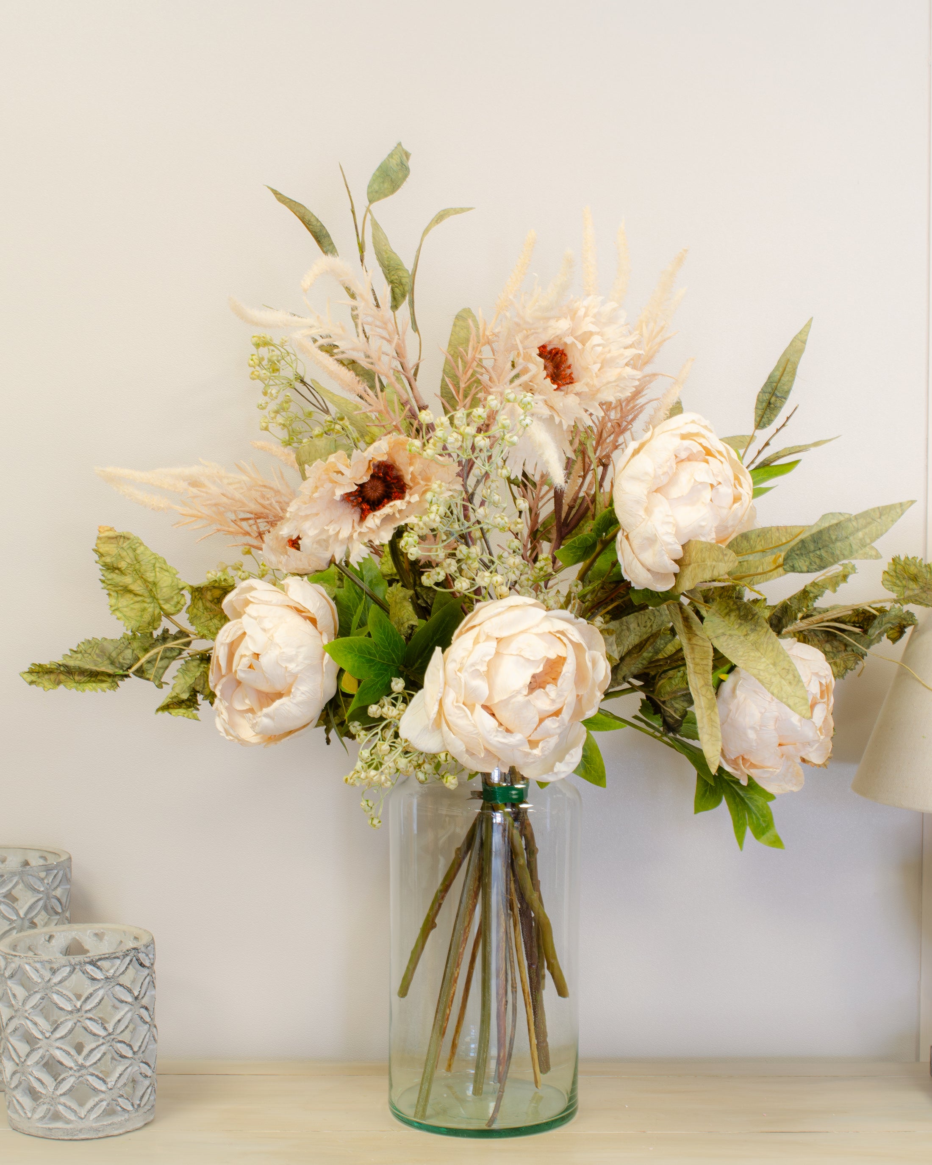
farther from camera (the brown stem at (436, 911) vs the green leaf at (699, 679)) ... brown stem
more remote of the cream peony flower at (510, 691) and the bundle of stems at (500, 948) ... bundle of stems
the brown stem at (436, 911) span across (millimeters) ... 8
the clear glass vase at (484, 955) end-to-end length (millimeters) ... 270
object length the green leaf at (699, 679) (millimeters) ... 109
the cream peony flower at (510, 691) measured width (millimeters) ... 136
